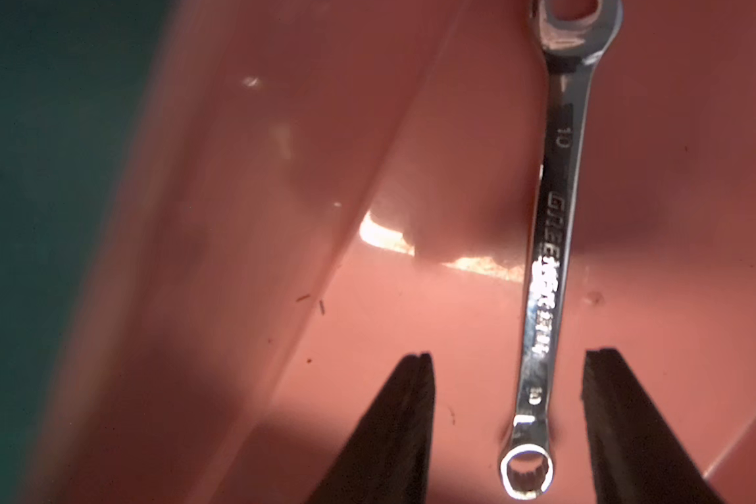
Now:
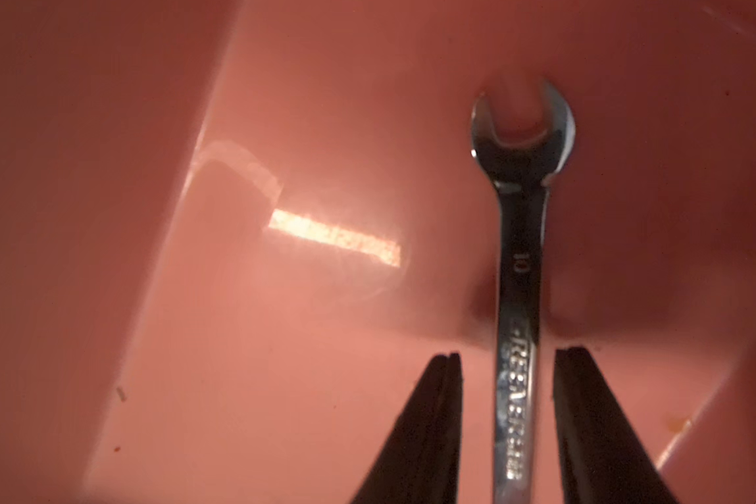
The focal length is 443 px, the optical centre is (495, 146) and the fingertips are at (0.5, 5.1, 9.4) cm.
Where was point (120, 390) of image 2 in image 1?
[321, 304]
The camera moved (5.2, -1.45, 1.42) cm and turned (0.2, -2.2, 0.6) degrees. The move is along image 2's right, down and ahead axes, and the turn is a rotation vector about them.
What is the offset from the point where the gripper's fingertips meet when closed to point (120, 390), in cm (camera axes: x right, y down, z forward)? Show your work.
Match in image 1: (321, 304)
Lens distortion: small
With the camera's turn undone = (321, 304) rotated by (-0.2, 2.2, -0.6) degrees = (342, 305)
Shift in x = 342 − 120 = 222 px
Pixels from centre = 342 − 495 = -153 px
Depth = (focal length × move right − pixels from centre × move ahead) ÷ shift = (443 × 5.2 − (-153) × 1.42) ÷ 222 = (2303.6 − (-217.26)) ÷ 222 = 2520.86 ÷ 222 = 11.4 cm
Right of the camera ≈ -9.7 cm
Down from the camera ≈ 5.9 cm
Offset = (right, down, depth) − fingertips = (-9.7, 5.9, 11.4) − (0.5, 5.1, 9.4) = (-10.2, 0.8, 2.0) cm
Between the fingers? no
